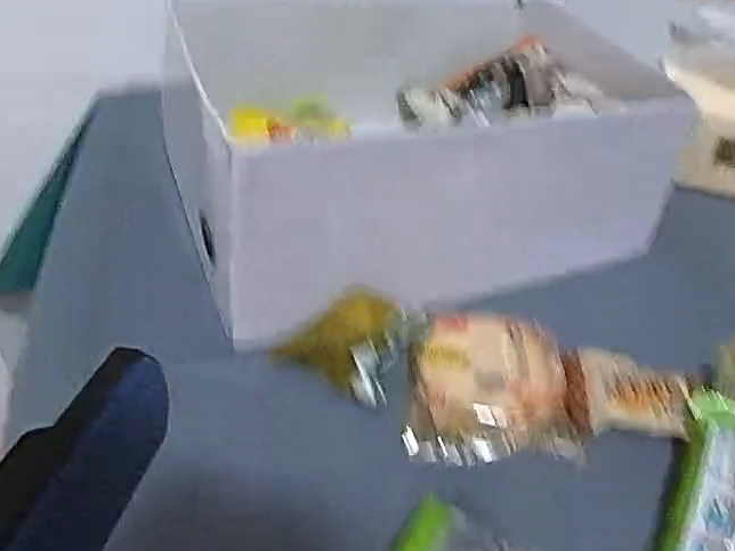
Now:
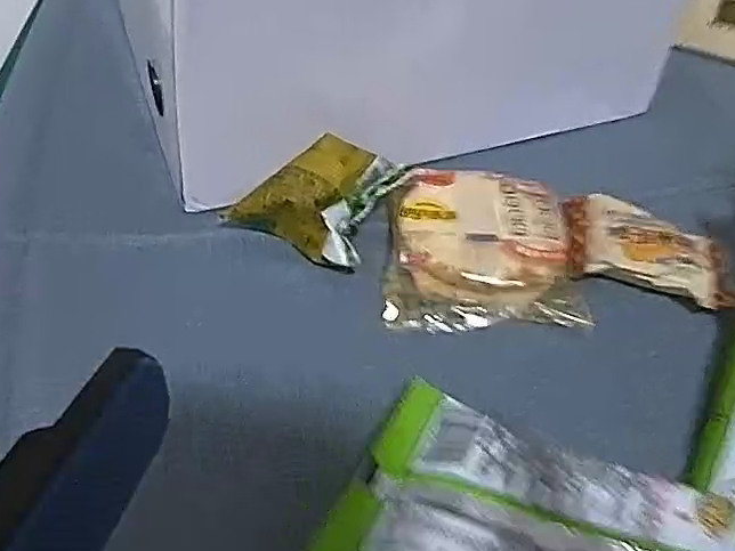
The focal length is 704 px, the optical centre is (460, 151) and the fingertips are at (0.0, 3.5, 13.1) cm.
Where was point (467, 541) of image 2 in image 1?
out of view
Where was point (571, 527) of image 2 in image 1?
out of view
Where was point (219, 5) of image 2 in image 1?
[271, 189]
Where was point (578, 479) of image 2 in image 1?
out of view
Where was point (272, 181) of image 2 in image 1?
[309, 326]
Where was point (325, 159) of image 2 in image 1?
[356, 306]
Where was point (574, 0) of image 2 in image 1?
[580, 169]
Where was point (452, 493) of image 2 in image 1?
out of view
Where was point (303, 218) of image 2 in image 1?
[337, 359]
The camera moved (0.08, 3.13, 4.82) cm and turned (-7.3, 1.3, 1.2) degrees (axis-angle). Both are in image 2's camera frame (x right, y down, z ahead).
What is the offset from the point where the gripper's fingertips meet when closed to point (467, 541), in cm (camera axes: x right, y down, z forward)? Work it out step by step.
Match in image 1: out of view, so can't triangulate
Estimated depth ≈ 17.2 cm
Right of the camera ≈ 0.2 cm
Down from the camera ≈ 10.7 cm
Offset = (right, down, depth) - fingertips = (0.2, 10.7, 17.2) - (0.0, 3.5, 13.1) = (0.2, 7.2, 4.1) cm
Between the fingers? no
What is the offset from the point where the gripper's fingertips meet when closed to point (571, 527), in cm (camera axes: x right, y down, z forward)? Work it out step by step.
Match in image 1: out of view, so can't triangulate
Estimated depth ≈ 17.7 cm
Right of the camera ≈ 3.1 cm
Down from the camera ≈ 10.6 cm
Offset = (right, down, depth) - fingertips = (3.1, 10.6, 17.7) - (0.0, 3.5, 13.1) = (3.1, 7.1, 4.6) cm
Between the fingers? no
